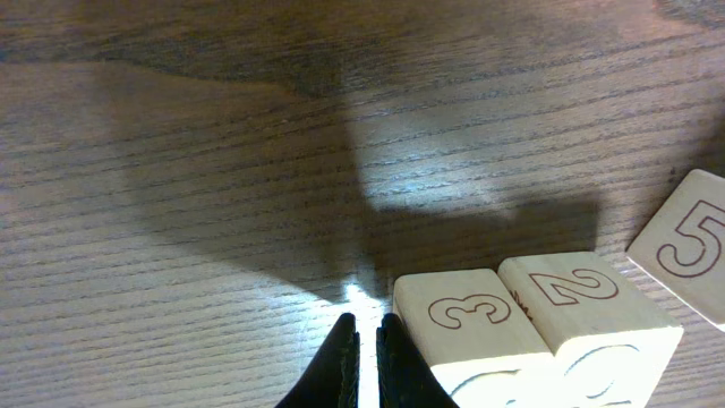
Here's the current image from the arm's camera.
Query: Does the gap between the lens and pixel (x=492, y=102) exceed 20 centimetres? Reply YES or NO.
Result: NO
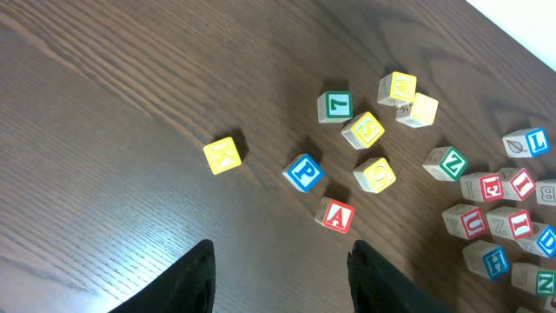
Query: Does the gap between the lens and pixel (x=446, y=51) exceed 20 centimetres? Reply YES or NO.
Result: YES
